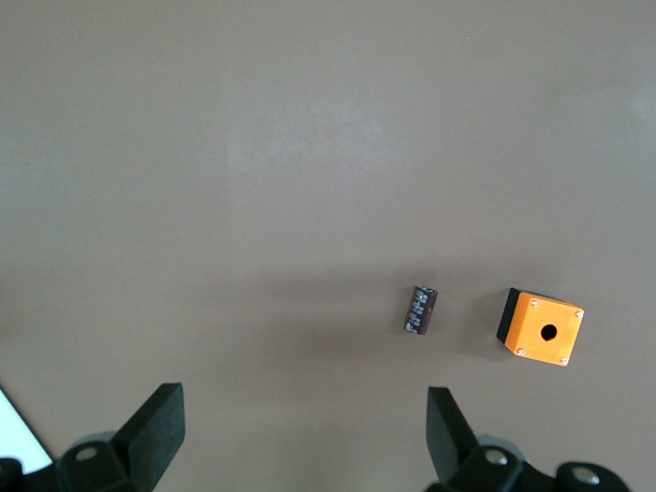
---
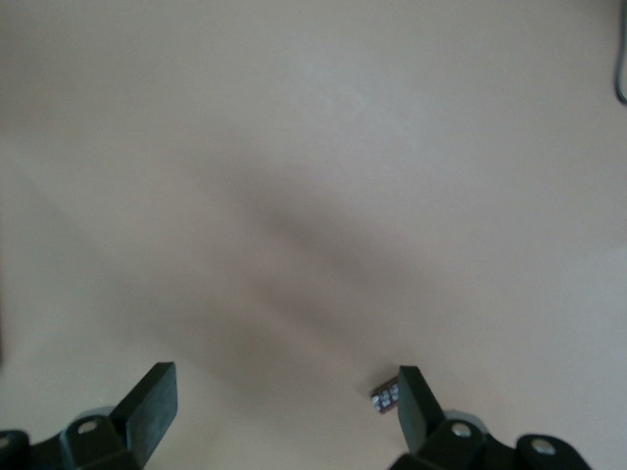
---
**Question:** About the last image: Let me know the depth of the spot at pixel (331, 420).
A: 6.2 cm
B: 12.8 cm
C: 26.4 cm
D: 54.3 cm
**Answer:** D: 54.3 cm

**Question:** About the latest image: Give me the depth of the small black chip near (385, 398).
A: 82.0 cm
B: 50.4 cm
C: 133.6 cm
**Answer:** B: 50.4 cm

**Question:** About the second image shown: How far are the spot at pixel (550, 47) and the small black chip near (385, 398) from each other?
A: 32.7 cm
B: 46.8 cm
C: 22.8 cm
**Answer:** B: 46.8 cm

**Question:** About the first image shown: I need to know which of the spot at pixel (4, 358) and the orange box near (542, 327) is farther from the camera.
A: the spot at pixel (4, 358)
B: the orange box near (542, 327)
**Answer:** A: the spot at pixel (4, 358)

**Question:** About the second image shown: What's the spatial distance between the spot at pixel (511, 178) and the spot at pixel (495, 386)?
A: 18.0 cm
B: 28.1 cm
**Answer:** B: 28.1 cm

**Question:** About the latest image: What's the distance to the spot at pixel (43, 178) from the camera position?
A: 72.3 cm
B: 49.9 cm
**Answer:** B: 49.9 cm

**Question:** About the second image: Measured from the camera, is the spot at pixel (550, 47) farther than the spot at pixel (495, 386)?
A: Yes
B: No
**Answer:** B: No

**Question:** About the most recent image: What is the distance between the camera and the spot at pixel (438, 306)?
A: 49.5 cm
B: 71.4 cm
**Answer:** A: 49.5 cm

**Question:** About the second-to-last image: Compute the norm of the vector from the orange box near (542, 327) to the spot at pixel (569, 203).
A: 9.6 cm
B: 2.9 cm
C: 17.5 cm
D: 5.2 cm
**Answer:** C: 17.5 cm

